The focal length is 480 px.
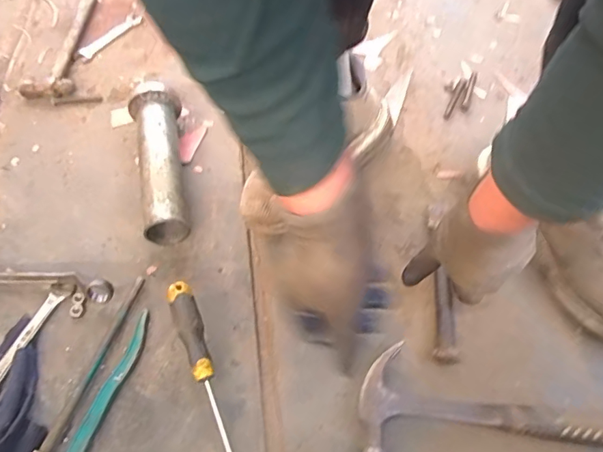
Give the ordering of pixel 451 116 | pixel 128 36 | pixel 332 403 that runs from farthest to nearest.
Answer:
pixel 128 36, pixel 451 116, pixel 332 403

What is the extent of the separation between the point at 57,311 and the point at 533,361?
581 millimetres

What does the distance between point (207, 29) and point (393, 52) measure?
2.181ft

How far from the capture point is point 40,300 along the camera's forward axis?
2.000 feet

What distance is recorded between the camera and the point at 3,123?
79.6 centimetres

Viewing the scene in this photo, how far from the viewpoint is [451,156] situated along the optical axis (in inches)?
28.38

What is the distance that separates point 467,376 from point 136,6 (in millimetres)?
898

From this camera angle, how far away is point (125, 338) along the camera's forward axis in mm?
578

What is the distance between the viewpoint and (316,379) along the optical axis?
54.7cm

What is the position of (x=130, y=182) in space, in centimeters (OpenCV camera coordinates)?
(-26.0, -6.6, 71.6)

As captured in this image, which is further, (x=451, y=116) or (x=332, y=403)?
(x=451, y=116)

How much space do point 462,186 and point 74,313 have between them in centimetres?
55.3

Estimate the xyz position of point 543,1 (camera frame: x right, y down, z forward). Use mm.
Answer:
(461, -429, 925)

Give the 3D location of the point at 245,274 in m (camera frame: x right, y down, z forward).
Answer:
(-0.074, 0.064, 0.627)

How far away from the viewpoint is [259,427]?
1.731ft

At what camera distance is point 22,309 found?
23.77 inches

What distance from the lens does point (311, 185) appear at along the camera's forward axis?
1.078 feet

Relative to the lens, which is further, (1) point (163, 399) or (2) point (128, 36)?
(2) point (128, 36)

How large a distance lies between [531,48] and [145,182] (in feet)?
2.231

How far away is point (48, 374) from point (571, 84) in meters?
0.599

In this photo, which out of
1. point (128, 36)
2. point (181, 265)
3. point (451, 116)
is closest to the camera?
point (181, 265)

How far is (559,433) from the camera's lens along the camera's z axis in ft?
1.611
